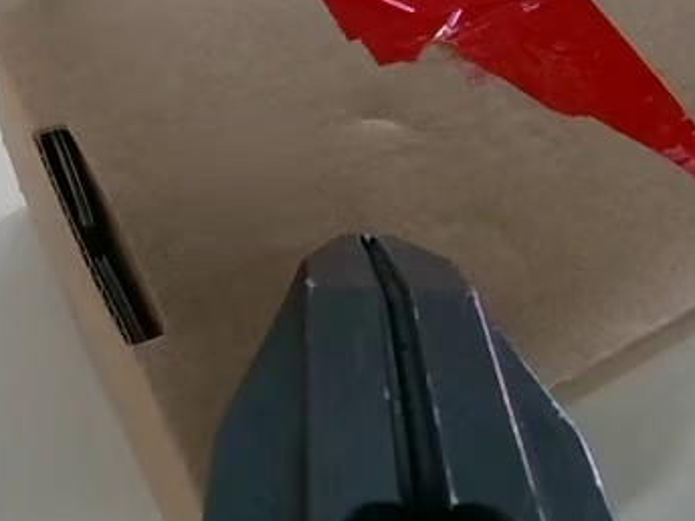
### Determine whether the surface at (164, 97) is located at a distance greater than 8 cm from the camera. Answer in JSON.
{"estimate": true}

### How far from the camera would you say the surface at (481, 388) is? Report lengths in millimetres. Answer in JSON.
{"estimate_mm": 67}

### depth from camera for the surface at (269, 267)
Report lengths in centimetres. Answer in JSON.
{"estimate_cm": 10.0}

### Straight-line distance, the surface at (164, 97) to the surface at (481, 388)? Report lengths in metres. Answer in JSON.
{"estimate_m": 0.065}

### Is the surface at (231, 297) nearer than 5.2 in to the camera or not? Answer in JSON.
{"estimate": true}

